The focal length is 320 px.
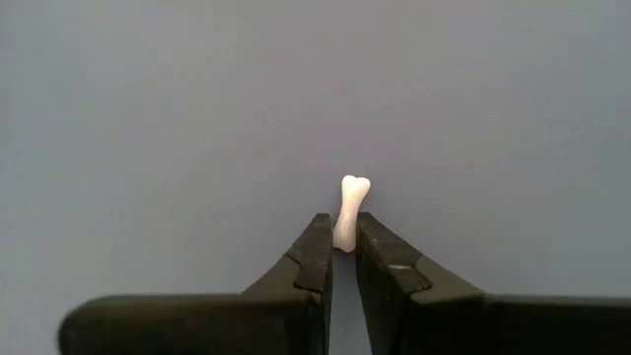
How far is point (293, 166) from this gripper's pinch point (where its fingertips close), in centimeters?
2.8

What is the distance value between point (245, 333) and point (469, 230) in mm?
88

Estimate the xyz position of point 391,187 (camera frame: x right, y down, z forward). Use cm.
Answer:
(2.6, 0.4, 10.6)

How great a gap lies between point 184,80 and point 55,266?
79 millimetres

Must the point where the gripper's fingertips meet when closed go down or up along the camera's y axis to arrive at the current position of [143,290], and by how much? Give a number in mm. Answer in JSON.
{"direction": "down", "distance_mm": 20}

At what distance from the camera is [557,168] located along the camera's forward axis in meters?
0.103

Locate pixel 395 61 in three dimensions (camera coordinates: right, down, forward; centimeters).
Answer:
(2.9, -4.0, 11.2)

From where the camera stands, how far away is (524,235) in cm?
10.1

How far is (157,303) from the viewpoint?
36mm

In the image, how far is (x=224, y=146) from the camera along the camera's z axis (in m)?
0.112

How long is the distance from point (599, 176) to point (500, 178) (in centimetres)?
3.1

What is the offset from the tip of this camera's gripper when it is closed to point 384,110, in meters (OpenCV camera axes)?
(0.013, -0.040, 0.001)

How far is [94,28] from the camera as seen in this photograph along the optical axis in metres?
0.123

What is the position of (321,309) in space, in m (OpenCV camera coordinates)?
(0.001, 0.024, 0.058)

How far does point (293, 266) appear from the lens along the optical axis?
0.068 m

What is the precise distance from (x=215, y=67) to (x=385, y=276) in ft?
0.303

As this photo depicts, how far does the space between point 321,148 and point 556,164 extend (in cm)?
7.7

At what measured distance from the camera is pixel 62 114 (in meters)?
0.118

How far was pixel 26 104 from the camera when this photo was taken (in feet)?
0.392

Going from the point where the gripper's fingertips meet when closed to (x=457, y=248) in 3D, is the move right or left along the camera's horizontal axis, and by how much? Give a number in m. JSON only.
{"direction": "right", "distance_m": 0.035}

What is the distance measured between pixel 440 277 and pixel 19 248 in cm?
13.7

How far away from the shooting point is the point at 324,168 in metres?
0.108
